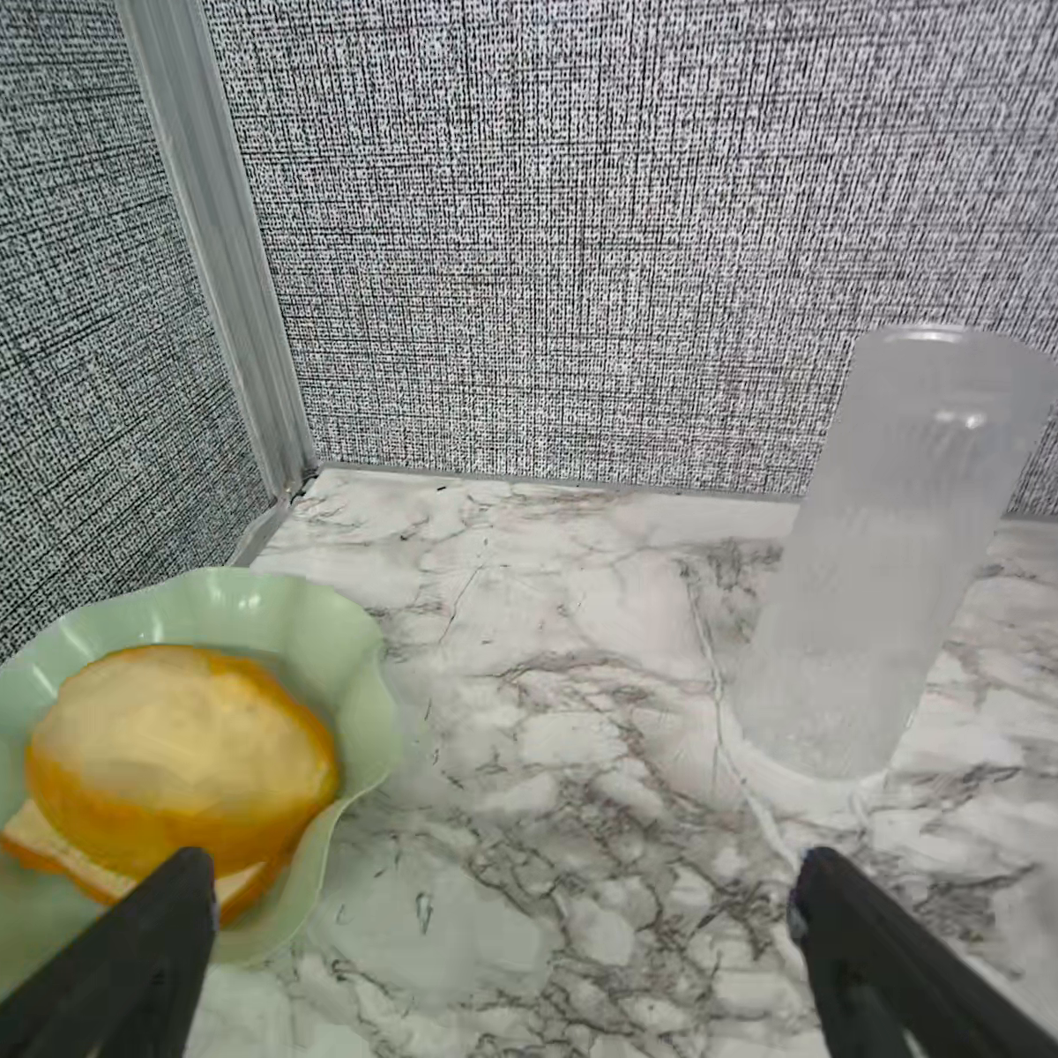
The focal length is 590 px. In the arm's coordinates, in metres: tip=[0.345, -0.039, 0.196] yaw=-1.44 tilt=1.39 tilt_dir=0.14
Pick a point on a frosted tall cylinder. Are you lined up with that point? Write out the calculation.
Frosted tall cylinder: pixel (948, 394)
Going straight down, the gripper lands: below the picture
Error right in the picture ≈ 0.159 m
Error up in the picture ≈ 0.150 m
Picture right, in the arm's axes = (cos(yaw), sin(yaw)) = (cos(-1.44), sin(-1.44)) = (0.130, -0.991)
Picture up, in the arm's axes = (-sin(yaw), cos(yaw)) = (0.991, 0.130)
Move = error right × picture right + error up × picture up = 0.159 × (0.130, -0.991) + 0.150 × (0.991, 0.130) = (0.169, -0.138) m
Target = tip + move = (0.345, -0.039) + (0.169, -0.138) = (0.514, -0.177) m
Distance to move = √(0.169² + (-0.138)²) = 0.218 m
Lined up (within 0.02 m)? 0.218 ≥ 0.02, so no
